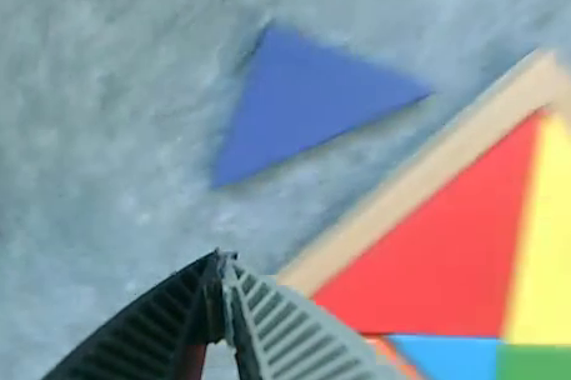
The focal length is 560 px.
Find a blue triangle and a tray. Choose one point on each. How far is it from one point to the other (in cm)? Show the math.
Blue triangle: pixel (300, 98), depth ≈ 15.6 cm
Tray: pixel (444, 153), depth ≈ 15.0 cm
Difference in the image plane ≈ 4.1 cm
Depth difference = 15.6 - 15.0 = 0.6 cm
Distance = √(difference in the image plane² + depth difference²) = √(4.1² + 0.6²) = 4.1 cm
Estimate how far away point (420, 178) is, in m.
0.152
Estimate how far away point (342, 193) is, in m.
0.166
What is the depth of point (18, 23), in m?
0.155
